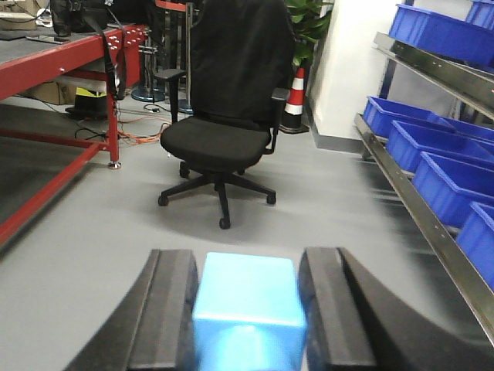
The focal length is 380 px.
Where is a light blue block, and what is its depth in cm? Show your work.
Location: (248, 316)
Edge pixels: (194, 311), (302, 311)
Size in pixels = 302 - 194 = 108 px
Real size ~ 2.6 cm
Depth = focal length * real size / size in pixels = 380 * 2.6 / 108 = 9.1 cm
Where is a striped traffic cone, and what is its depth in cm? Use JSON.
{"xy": [292, 125], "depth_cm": 306.4}
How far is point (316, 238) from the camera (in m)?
1.861
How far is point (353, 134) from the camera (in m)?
2.735
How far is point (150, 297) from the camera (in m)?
0.090
